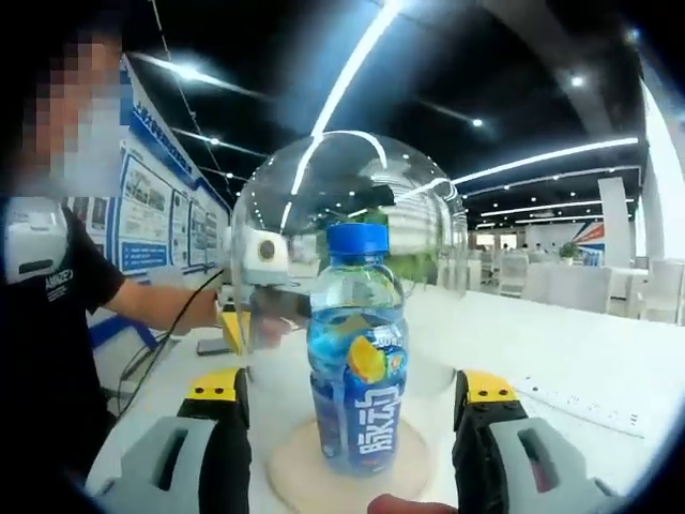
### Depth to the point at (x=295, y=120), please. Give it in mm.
2649 millimeters, roughly.

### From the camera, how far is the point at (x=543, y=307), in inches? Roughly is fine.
Maybe 24 inches.

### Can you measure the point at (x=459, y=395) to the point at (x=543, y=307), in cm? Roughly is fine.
It's about 86 centimeters.

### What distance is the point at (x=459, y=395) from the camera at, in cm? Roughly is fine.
About 8 centimeters from the camera.

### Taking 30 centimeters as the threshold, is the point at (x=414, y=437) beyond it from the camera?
No

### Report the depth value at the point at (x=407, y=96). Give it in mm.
2179 millimeters, roughly.

